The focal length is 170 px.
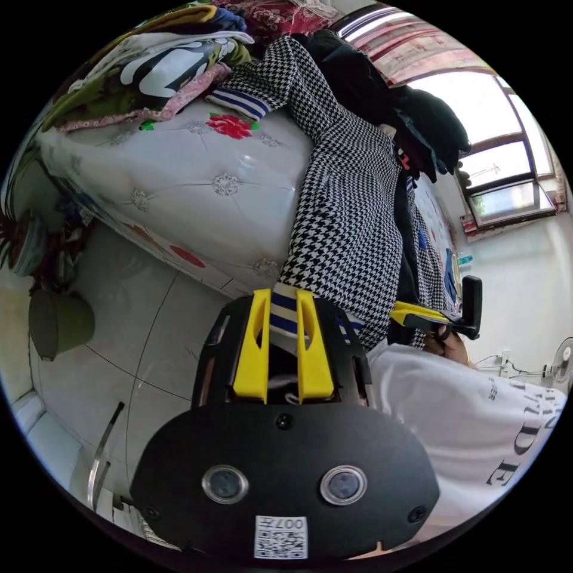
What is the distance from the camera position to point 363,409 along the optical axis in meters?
0.05

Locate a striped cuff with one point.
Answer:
(239, 103)

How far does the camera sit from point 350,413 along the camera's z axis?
0.05 meters

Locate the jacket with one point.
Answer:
(346,209)

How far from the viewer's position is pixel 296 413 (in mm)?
48

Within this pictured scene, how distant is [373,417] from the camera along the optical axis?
0.147ft

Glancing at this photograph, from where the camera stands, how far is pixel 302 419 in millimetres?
46

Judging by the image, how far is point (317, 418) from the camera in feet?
0.15

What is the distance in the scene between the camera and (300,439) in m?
0.04

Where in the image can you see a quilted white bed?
(197, 179)
